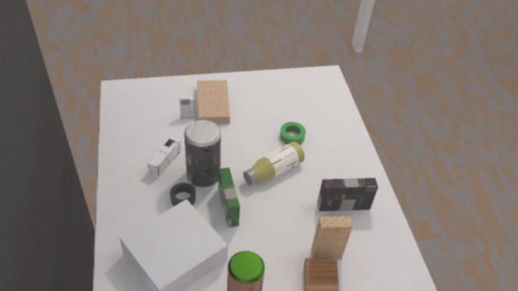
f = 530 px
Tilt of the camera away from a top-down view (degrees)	44°
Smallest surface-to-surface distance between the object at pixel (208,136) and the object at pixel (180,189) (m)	0.011 m
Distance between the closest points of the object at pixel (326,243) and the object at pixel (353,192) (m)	0.082 m
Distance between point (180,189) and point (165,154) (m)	0.077 m
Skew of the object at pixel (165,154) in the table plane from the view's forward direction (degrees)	22°
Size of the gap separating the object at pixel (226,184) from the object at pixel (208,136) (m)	0.011 m
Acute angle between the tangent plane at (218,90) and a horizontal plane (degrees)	0°
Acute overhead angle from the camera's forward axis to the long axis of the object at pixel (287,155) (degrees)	50°
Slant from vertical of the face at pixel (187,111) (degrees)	0°
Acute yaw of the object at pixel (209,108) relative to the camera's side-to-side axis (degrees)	84°
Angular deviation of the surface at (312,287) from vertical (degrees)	90°
